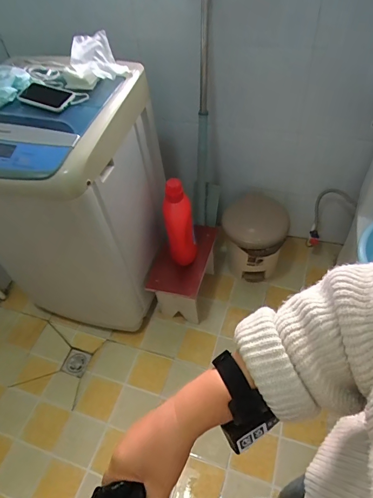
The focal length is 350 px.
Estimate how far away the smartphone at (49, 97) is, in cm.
102.4
